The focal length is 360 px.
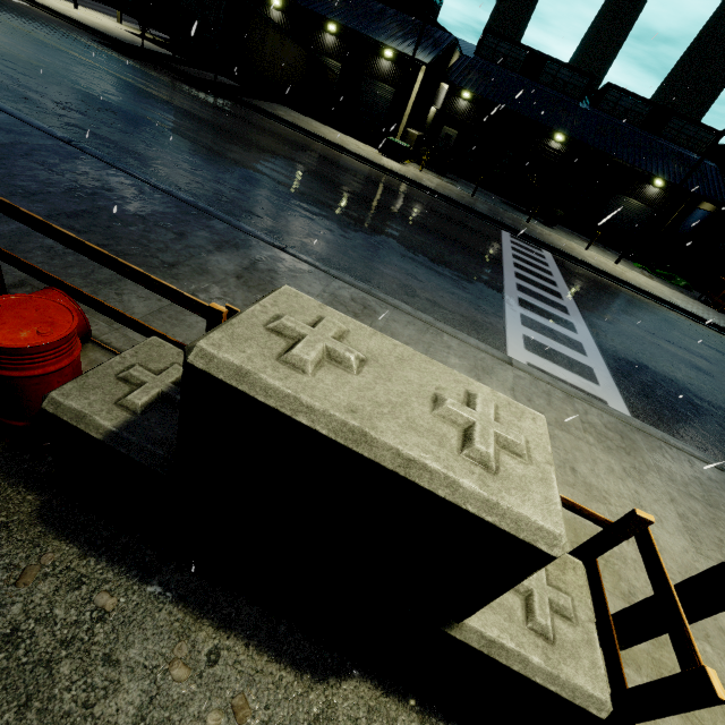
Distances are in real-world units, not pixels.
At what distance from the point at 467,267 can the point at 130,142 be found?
10.1 meters

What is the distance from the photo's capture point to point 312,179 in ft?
43.8

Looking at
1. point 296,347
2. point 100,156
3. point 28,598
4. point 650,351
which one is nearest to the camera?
point 296,347

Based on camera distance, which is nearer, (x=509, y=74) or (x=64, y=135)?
(x=64, y=135)

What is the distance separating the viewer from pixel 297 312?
2188 mm

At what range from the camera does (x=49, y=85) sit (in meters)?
10.9

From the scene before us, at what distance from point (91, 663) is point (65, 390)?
1664 mm

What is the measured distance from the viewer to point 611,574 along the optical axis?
3877 mm

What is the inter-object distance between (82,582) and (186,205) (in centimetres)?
680

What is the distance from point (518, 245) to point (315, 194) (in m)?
10.8

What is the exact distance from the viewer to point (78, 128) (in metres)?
9.05

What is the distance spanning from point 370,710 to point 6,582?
8.26 ft

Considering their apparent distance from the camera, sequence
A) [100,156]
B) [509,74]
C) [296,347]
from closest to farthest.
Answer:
1. [296,347]
2. [100,156]
3. [509,74]

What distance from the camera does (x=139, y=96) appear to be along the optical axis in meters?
13.7

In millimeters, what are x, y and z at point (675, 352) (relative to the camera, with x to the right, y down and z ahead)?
(11024, -339, 12758)

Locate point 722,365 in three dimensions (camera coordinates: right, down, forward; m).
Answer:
(13.64, 0.11, 13.75)

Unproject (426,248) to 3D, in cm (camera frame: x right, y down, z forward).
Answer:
(207, -369, 1175)

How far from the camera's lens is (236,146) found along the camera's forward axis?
516 inches

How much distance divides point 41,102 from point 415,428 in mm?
13673

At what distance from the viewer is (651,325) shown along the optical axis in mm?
14672

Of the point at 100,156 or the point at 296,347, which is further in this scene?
the point at 100,156

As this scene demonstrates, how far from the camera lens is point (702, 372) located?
12.1m

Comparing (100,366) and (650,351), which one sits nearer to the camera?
(100,366)
